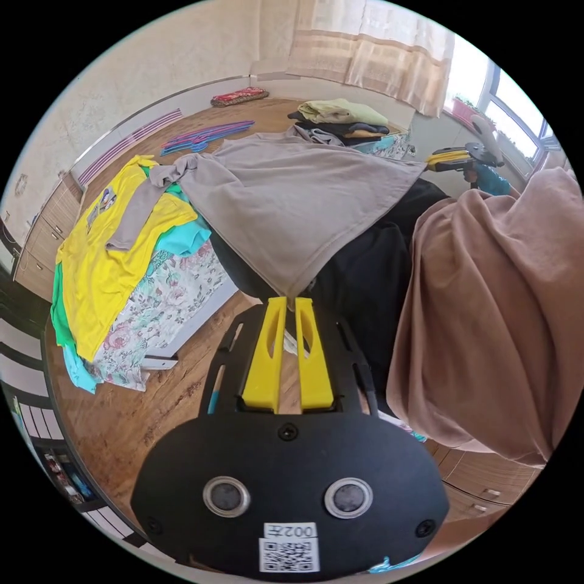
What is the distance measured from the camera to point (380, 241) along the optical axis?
0.191 metres

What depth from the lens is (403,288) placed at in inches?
6.59

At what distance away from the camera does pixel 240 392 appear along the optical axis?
0.063 meters

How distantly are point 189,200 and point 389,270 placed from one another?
43.0 cm

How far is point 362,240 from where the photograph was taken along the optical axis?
0.643 ft

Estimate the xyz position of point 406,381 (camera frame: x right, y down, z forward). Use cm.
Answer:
(12.2, 9.1, 15.0)

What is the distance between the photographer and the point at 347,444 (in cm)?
4.1

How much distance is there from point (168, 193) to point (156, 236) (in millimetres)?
169

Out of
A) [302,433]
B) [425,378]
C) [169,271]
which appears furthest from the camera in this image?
[169,271]

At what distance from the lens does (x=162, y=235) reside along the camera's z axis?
292 mm

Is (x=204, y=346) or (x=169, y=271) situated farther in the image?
(x=204, y=346)

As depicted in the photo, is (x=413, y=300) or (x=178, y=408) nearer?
(x=413, y=300)

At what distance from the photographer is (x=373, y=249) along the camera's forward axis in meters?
0.187

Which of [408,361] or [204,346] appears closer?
[408,361]

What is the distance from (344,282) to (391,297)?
0.180ft

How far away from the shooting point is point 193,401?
0.702m

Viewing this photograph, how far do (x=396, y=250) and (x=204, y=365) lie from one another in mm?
928

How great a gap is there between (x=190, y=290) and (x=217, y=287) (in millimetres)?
132

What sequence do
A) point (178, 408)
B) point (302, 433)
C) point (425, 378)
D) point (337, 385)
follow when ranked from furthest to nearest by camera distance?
point (178, 408) > point (425, 378) > point (337, 385) > point (302, 433)

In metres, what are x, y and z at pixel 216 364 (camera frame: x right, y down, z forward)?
(-0.037, 0.032, 0.074)

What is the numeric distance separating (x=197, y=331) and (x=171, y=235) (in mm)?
664

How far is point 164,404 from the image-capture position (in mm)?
681

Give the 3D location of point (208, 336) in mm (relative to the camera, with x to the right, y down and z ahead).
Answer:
(-450, 203, 823)
